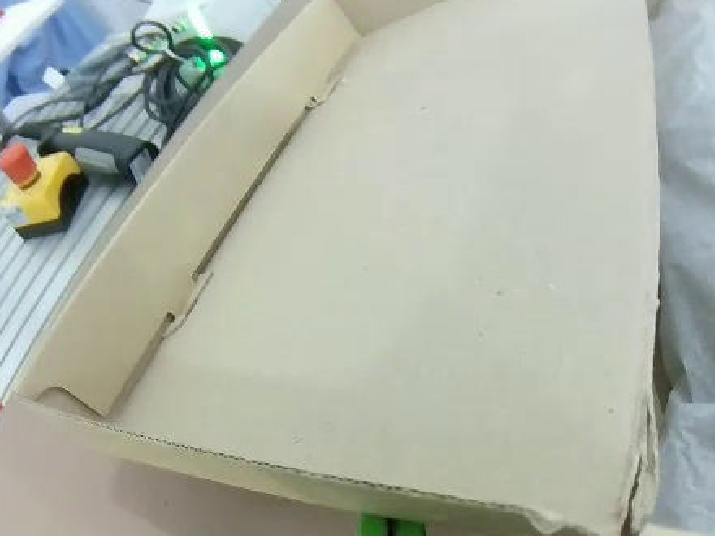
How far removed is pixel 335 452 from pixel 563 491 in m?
0.065

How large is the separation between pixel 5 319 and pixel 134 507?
403 mm

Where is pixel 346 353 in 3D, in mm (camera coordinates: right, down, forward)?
(-3, 25, 175)

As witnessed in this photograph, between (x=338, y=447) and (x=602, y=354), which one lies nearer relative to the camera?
(x=602, y=354)

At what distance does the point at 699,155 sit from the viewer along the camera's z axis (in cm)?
22.2

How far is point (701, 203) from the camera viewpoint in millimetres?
210

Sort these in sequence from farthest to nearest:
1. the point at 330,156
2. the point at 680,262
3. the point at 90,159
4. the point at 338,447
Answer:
the point at 90,159, the point at 330,156, the point at 680,262, the point at 338,447

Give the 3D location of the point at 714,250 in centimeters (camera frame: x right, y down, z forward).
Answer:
(13.4, -0.9, 19.4)

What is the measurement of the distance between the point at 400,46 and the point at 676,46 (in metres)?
0.155

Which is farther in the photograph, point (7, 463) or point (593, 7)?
point (7, 463)

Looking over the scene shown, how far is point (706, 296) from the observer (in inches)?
7.42

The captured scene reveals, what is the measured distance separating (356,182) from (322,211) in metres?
0.018

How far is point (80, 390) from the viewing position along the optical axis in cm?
21.8

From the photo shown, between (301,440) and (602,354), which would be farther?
(301,440)

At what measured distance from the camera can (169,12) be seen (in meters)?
0.684

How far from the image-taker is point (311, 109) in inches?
13.13

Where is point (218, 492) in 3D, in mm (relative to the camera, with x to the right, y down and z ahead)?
(-64, 102, 250)

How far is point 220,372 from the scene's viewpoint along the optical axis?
210 mm

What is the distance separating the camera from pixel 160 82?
675 millimetres

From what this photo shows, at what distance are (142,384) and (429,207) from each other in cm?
14.3

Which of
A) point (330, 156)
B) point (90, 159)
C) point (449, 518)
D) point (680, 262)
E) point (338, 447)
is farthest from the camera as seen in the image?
point (90, 159)

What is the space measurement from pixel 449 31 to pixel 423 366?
0.208 metres

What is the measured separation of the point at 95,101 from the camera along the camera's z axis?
72.9 cm
